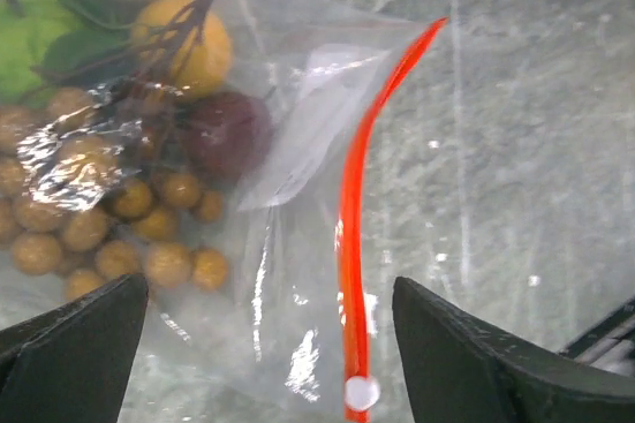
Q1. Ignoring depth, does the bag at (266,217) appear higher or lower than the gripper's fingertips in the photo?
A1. Higher.

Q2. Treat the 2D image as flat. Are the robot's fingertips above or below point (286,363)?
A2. Above.

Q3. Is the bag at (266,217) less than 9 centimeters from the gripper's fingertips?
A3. No.

